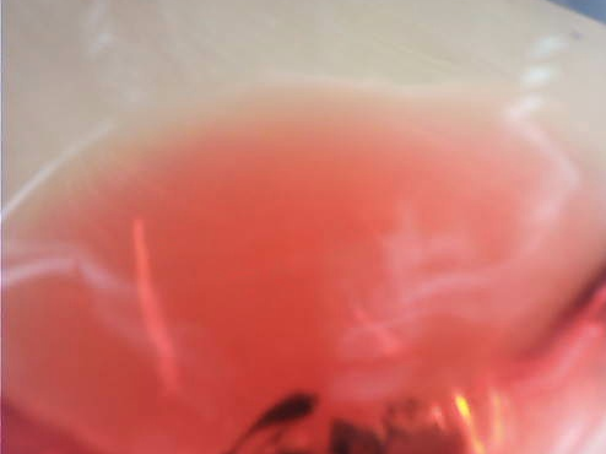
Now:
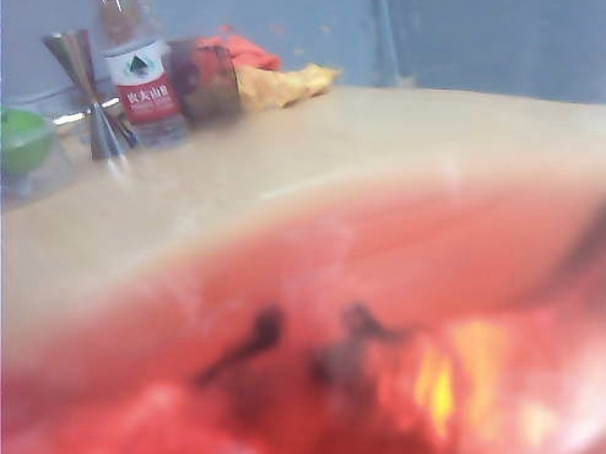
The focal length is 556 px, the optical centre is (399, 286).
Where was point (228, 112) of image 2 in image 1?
out of view
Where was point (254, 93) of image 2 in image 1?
out of view
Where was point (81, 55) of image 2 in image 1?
out of view
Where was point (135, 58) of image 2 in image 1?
out of view
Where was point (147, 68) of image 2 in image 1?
out of view
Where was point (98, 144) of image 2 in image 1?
out of view
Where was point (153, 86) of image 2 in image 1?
out of view
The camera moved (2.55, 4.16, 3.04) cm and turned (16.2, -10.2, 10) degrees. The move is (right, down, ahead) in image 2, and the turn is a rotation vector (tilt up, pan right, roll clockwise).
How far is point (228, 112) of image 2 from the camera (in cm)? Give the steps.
In image 1: out of view, so can't triangulate
Estimated depth ~ 85.6 cm
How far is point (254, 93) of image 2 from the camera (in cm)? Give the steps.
In image 1: out of view, so can't triangulate
Estimated depth ~ 87.2 cm
